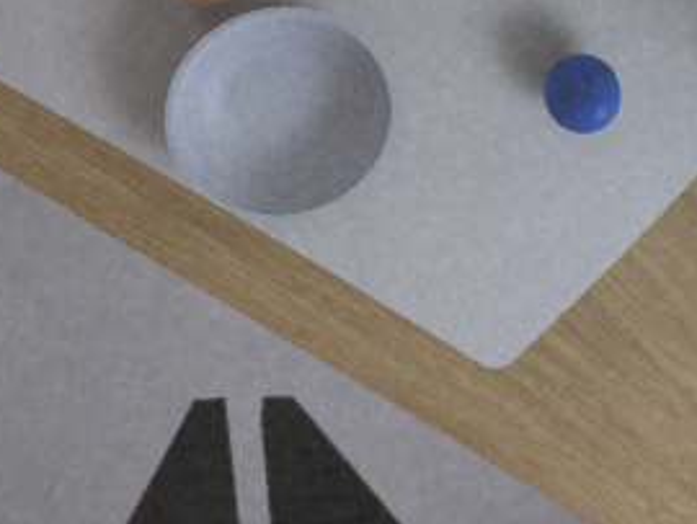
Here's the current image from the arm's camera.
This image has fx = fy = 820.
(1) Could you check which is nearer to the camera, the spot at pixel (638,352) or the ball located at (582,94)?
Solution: The ball located at (582,94)
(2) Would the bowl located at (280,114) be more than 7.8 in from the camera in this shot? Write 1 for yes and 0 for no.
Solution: 1
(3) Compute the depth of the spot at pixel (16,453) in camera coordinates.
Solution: 1.672 m
